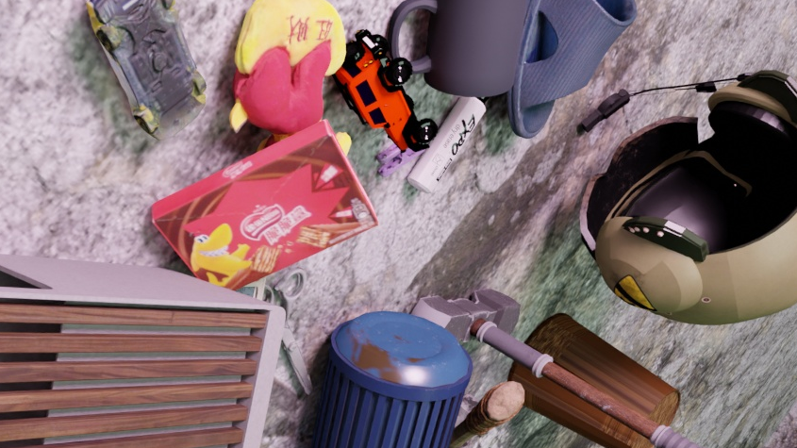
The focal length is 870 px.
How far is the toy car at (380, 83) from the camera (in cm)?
64.6
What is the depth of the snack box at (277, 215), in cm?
59.5
